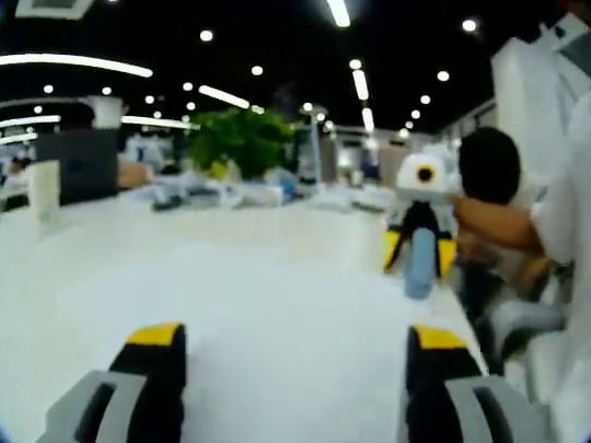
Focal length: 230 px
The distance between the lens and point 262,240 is 34 centimeters.
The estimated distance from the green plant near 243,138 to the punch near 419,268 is 49 centimeters.
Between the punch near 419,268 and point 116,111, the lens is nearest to the punch near 419,268.
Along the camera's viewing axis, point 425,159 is 27 centimeters out.
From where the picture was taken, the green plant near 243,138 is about 53 centimeters away.
